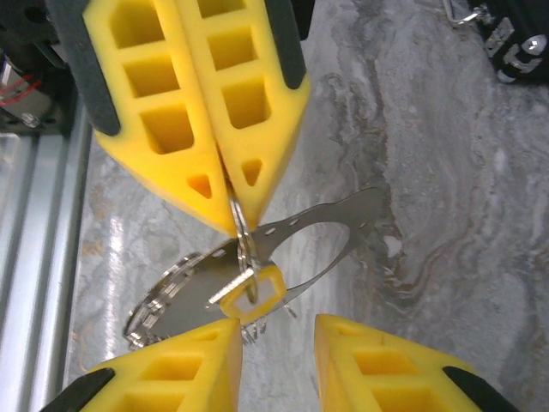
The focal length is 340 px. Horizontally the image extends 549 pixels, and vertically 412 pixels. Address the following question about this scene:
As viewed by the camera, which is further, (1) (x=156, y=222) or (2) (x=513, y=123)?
(2) (x=513, y=123)

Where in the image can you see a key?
(250, 290)

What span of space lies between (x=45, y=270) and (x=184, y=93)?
0.291 metres

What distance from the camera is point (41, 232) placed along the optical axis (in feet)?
0.993

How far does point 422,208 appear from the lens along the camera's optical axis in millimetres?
347

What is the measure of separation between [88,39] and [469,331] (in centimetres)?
34.7

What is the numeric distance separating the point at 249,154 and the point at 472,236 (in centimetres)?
33.4

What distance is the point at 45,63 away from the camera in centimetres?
34.0

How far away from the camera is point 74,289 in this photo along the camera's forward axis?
0.285 meters

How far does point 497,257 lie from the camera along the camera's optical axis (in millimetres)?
331

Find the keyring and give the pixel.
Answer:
[241, 233]

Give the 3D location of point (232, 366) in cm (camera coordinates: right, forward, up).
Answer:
(-1.0, 7.7, -3.7)

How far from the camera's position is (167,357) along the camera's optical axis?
0.234ft

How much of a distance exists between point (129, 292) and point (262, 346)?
0.403 ft

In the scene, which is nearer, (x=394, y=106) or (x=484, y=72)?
(x=394, y=106)

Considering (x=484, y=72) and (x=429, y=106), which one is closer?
(x=429, y=106)

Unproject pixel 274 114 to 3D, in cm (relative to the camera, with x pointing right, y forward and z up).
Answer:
(0.0, 8.0, 2.2)

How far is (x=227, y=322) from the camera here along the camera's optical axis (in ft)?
0.285

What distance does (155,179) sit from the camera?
0.253ft
